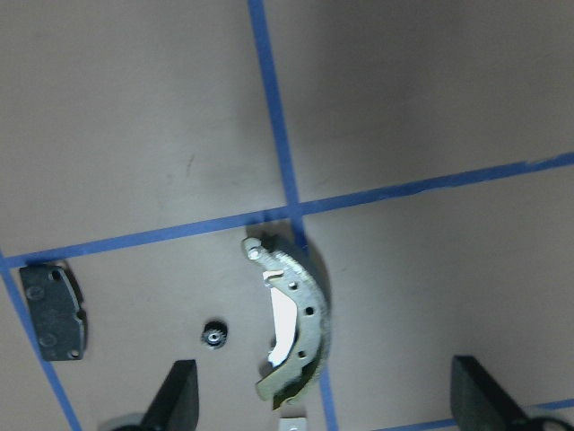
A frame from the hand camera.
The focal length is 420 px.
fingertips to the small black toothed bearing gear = 21 centimetres
